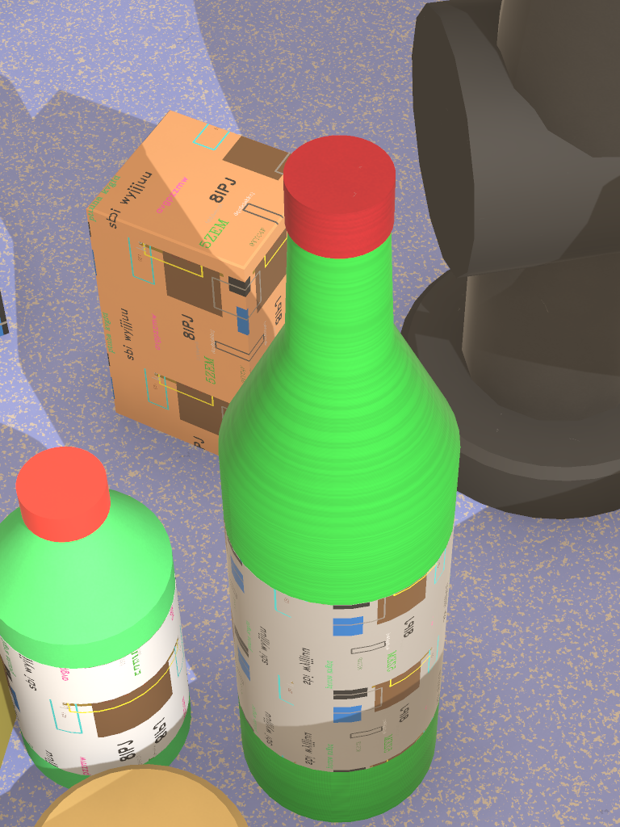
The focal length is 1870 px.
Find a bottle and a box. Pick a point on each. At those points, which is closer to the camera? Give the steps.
Bottle: pixel (339, 510), depth ≈ 55.9 cm
Box: pixel (190, 273), depth ≈ 73.2 cm
Comparison: 55.9 < 73.2
Closer to the camera: bottle
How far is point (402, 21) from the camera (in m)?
1.00
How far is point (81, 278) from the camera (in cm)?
88.7
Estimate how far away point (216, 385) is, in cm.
77.9
